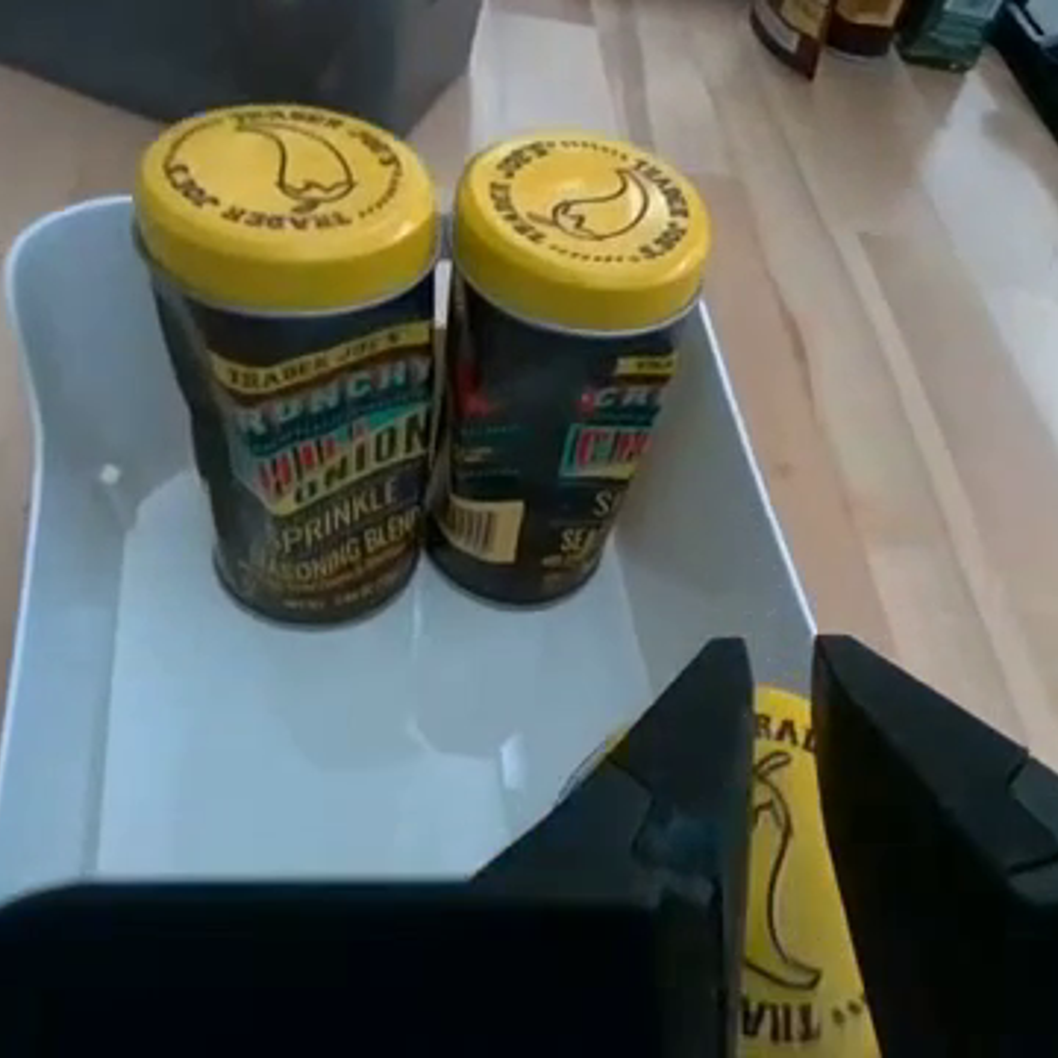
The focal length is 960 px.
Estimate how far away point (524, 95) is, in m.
0.40
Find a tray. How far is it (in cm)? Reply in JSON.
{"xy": [236, 747], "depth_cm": 21.4}
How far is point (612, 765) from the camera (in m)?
0.07
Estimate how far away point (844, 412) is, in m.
0.33
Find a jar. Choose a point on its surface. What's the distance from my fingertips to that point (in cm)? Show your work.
Where the fingertips would meet: pixel (765, 690), depth: about 10.9 cm
Jar: pixel (286, 230), depth: about 15.3 cm
Ahead = object depth - fingertip depth = 15.3 - 10.9 = 4.4 cm
Right of the fingertips: about -7.3 cm
Down from the fingertips: about -6.6 cm
Total distance = sqrt(ahead^2 + right^2 + down^2) = sqrt(4.4^2 + (-7.3)^2 + (-6.6)^2) = 10.8 cm
